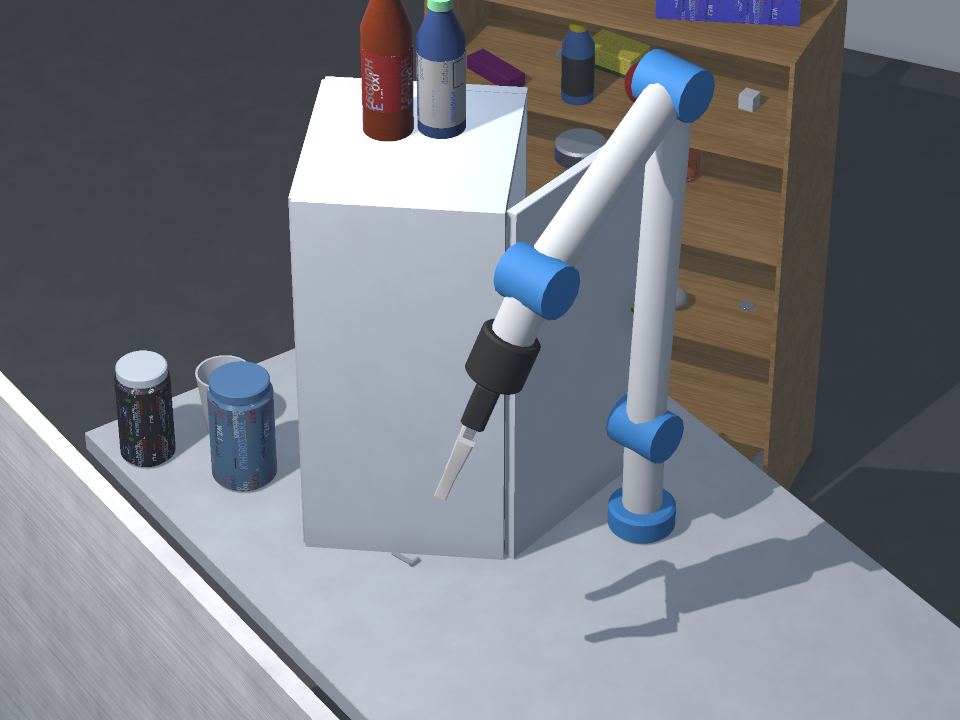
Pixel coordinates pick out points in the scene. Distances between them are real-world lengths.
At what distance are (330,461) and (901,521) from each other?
1.668 metres

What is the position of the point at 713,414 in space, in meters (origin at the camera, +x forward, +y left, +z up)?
(5.085, -0.382, -0.089)

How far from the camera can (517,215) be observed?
3511 millimetres

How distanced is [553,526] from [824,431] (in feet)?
5.193

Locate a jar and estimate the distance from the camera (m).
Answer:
[242,426], 3.850 m

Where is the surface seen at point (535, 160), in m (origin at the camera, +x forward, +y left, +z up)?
(5.041, -0.090, 0.323)

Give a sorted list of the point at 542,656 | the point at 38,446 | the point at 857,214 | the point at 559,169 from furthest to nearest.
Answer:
the point at 857,214, the point at 559,169, the point at 542,656, the point at 38,446

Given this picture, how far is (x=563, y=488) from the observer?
3.838 metres

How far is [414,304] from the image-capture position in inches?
141.58

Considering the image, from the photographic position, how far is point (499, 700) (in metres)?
3.607

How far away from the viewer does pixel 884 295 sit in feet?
18.638

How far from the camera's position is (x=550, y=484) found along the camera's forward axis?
3.808 m

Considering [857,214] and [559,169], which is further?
[857,214]

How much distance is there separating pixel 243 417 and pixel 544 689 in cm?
53.1

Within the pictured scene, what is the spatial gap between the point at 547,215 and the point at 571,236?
18.3 cm

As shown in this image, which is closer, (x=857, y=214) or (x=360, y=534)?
(x=360, y=534)

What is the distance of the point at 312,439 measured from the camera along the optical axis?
12.238 feet

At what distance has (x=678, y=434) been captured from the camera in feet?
12.379
